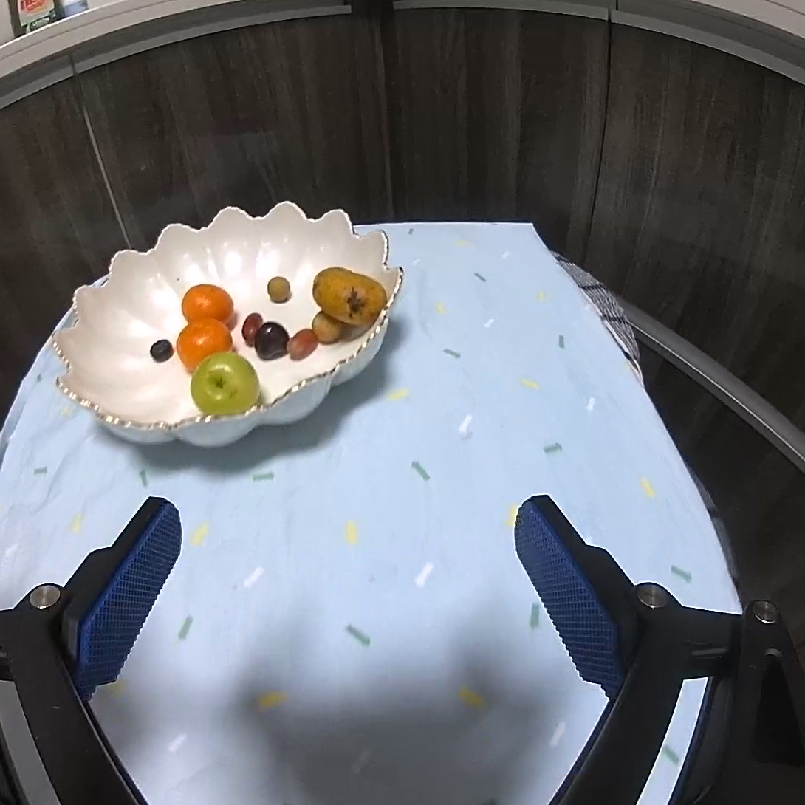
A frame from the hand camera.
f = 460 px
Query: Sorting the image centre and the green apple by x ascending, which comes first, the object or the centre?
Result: the object
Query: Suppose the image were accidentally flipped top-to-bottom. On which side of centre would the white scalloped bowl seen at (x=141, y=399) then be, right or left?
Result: left
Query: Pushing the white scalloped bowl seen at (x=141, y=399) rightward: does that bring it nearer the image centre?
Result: yes
